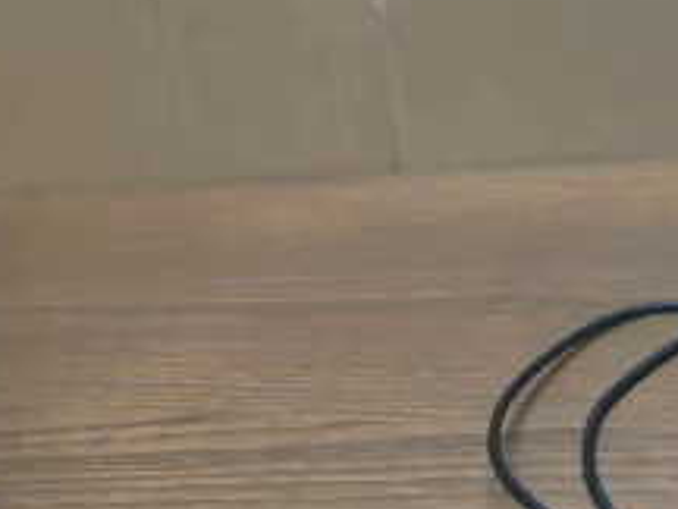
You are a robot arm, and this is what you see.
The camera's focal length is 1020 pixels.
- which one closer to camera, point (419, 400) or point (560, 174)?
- point (419, 400)
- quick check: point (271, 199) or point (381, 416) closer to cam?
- point (381, 416)
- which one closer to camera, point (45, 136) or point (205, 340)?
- point (205, 340)
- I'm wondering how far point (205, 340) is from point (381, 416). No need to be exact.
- around 5 inches
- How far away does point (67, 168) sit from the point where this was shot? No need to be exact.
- around 29 inches
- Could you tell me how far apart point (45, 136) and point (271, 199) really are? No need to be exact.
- around 7 inches
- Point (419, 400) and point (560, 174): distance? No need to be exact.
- around 9 inches
